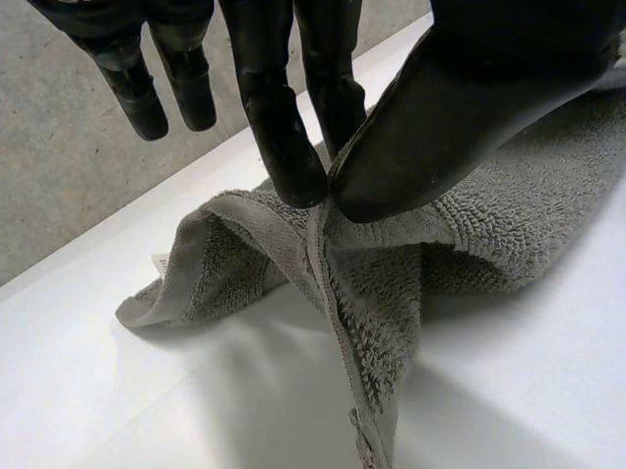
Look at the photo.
Which of the two, point (x=218, y=111) or point (x=68, y=62), is further from the camera? Format: JSON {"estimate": "point (x=218, y=111)"}
What's the distance from my viewpoint to point (x=118, y=214) in millimeters? Format: JSON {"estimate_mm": 648}
What's the range from the camera to point (x=13, y=250) in millimeters? Format: JSON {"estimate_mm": 614}
Say whether point (x=9, y=112) is located less than 200mm from the camera that shot this. Format: JSON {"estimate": false}
Work out how far point (x=47, y=256) is from the camera's viewpoint. Measure in millimeters. Format: JSON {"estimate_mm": 637}
Find the distance between point (x=89, y=73) and the camera. Measure in millimeters. Format: JSON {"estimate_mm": 616}
Next, the distance between point (x=47, y=256) and point (x=9, y=112). Measure in millimeters. Format: JSON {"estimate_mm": 227}
how far point (x=218, y=111) from point (x=68, y=62)
Measure in millimeters. Format: JSON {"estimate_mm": 244}
